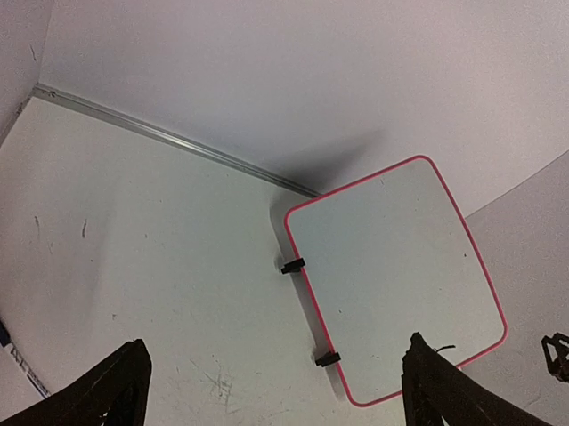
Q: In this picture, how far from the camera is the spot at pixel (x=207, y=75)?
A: Approximately 42.4 cm
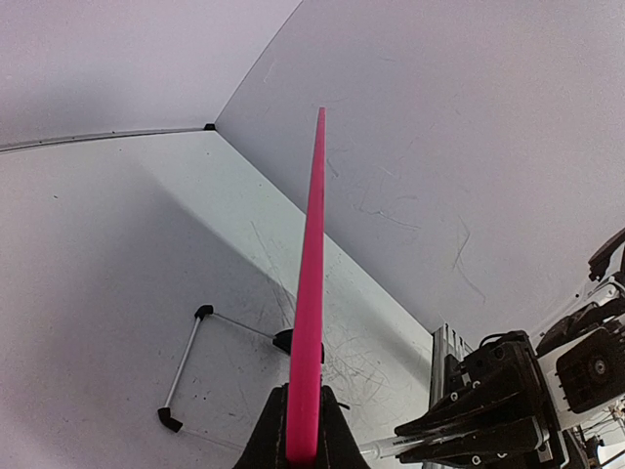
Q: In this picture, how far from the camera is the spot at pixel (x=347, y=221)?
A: Approximately 73.1 cm
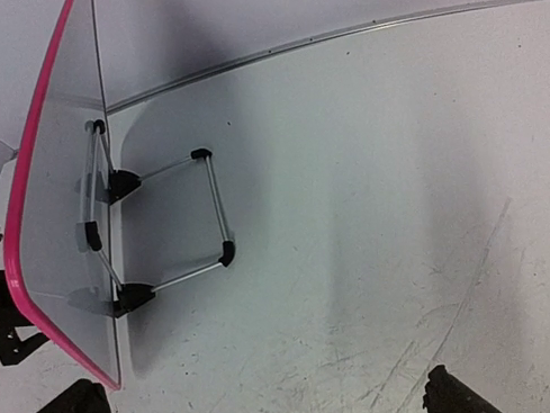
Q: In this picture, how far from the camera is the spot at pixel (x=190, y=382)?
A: Approximately 34.4 cm
